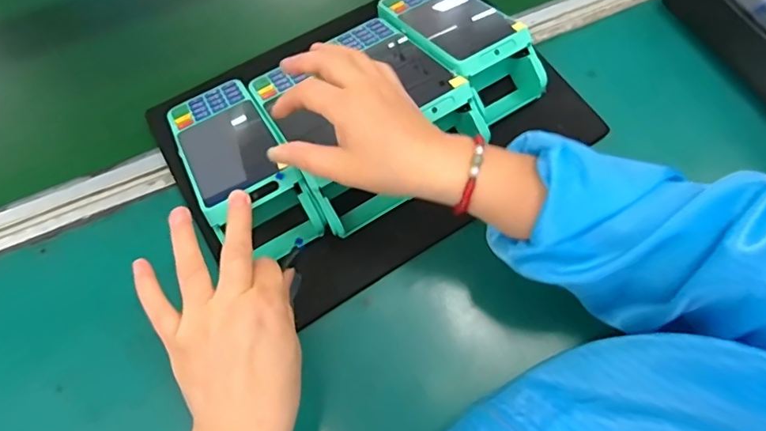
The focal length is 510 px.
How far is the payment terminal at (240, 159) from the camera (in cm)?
41.6
